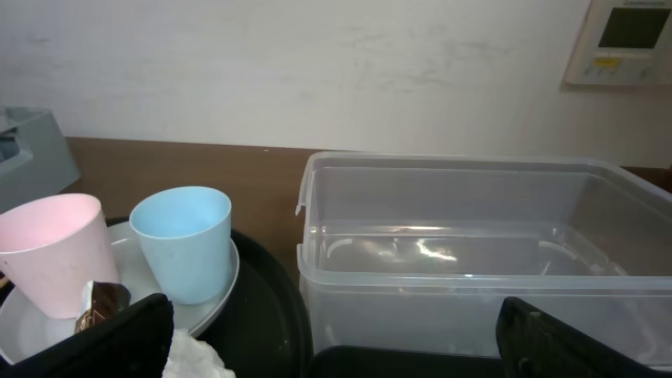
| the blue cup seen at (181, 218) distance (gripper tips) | 0.244 meters. |
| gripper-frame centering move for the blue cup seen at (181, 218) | Left: 0.135 meters; down: 0.078 meters. |
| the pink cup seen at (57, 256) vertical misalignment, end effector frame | Down: 0.073 meters. |
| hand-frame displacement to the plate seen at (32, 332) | Left: 0.233 meters; down: 0.139 meters; forward: 0.118 meters. |
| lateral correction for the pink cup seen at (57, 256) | Left. |
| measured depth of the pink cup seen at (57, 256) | 0.240 meters. |
